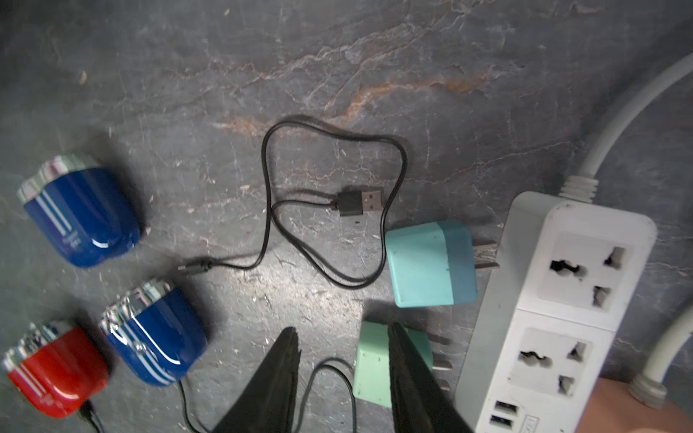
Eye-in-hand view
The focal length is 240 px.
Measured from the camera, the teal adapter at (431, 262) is 135 mm away.
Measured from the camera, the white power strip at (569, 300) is 126 mm away.
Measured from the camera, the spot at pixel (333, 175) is 163 mm away.
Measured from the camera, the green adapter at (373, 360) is 151 mm away.
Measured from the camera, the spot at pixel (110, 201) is 171 mm away.
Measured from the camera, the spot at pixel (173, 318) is 173 mm away.
